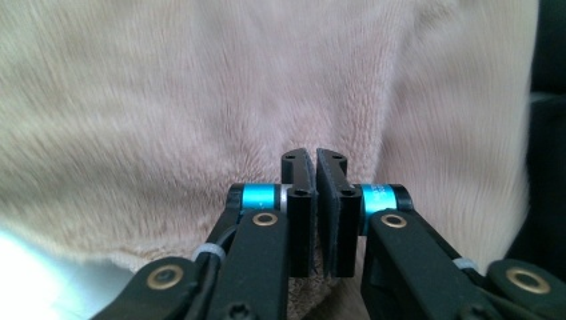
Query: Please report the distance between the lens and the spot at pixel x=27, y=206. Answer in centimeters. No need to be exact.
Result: About 11 cm.
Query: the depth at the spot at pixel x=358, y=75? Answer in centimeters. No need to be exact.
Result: I'd estimate 17 cm.
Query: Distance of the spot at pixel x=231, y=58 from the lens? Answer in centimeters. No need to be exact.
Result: Depth: 17 cm.
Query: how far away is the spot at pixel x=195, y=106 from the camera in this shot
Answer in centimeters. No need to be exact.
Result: Close to 16 cm.
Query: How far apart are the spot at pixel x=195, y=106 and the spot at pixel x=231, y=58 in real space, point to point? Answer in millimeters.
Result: Close to 39 mm.
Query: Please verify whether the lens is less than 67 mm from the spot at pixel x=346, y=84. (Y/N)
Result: N
